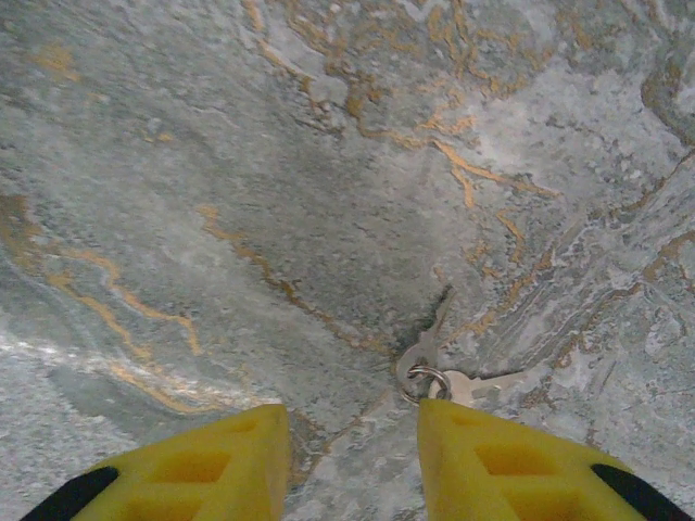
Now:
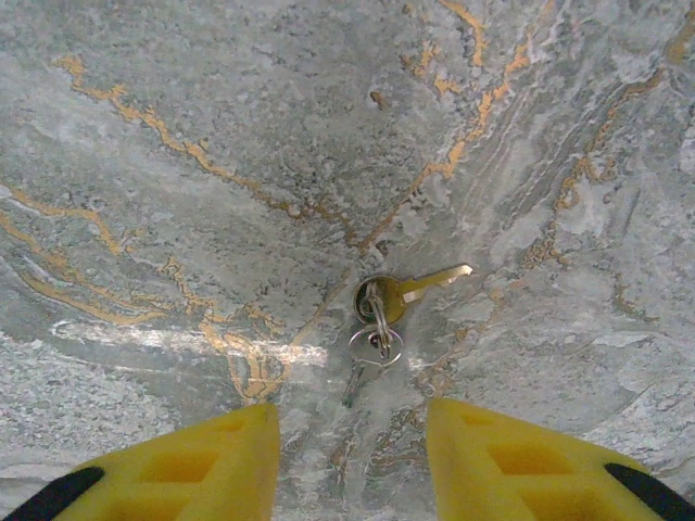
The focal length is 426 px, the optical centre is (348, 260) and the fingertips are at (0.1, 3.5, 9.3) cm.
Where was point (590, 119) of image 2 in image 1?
[587, 309]
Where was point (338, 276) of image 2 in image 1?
[377, 396]
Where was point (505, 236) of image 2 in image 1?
[513, 382]
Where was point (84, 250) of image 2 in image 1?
[170, 348]
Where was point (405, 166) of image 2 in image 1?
[448, 322]
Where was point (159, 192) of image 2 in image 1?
[248, 313]
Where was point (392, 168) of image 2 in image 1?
[438, 322]
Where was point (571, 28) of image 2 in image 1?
[583, 248]
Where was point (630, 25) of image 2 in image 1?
[622, 252]
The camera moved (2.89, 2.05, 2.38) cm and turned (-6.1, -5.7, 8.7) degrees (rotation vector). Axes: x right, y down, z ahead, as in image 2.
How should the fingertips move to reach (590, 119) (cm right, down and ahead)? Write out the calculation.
Match in image 1: (587, 309)
Lens distortion: small
With the camera's turn undone = (587, 309) rotated by (6.1, 5.7, -8.7) degrees = (647, 223)
Parallax in y = 223 − 119 = 104 px
Pixels from centre = 223 − 260 = -37 px
Depth = (focal length × move down − pixels from centre × move ahead) ÷ parallax = (426 × 2.05 − (-37) × 2.38) ÷ 104 = (873.3 − (-88.06)) ÷ 104 = 961.36 ÷ 104 = 9.2 cm
Right of the camera = (x − centre x) × depth ÷ focal length = (590 − 348) × 9.2 ÷ 426 = 5.2 cm
Down from the camera = (y − centre y) × depth ÷ focal length = (119 − 260) × 9.2 ÷ 426 = -3.0 cm
From the fingertips = (right, down, depth) − fingertips = (5.2, -3.0, 9.2) − (0.1, 3.5, 9.3) = (5.1, -6.5, -0.1) cm
Would the fingertips close on that exact spot? no
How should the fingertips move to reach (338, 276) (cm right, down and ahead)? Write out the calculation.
Match in image 1: (377, 396)
Lens distortion: small
With the camera's turn undone = (377, 396) rotated by (6.1, 5.7, -8.7) degrees = (435, 340)
Parallax in x = 435 − 338 = 97 px
Pixels from centre = 435 − 348 = 87 px
Depth = (focal length × move right − pixels from centre × move ahead) ÷ parallax = (426 × 2.89 − 87 × 2.38) ÷ 97 = (1231.14 − 207.06) ÷ 97 = 1024.08 ÷ 97 = 10.6 cm
Right of the camera = (x − centre x) × depth ÷ focal length = (338 − 348) × 10.6 ÷ 426 = -0.2 cm
Down from the camera = (y − centre y) × depth ÷ focal length = (276 − 260) × 10.6 ÷ 426 = 0.4 cm
From the fingertips = (right, down, depth) − fingertips = (-0.2, 0.4, 10.6) − (0.1, 3.5, 9.3) = (-0.3, -3.1, 1.3) cm
Would the fingertips close on that exact spot? no
